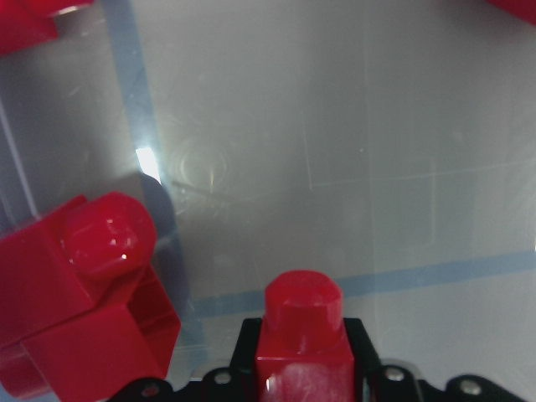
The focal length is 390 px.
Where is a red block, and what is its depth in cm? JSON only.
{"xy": [304, 359], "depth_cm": 12.2}
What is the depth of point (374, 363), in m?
0.121
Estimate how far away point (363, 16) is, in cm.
13.7
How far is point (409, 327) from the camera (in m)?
0.177
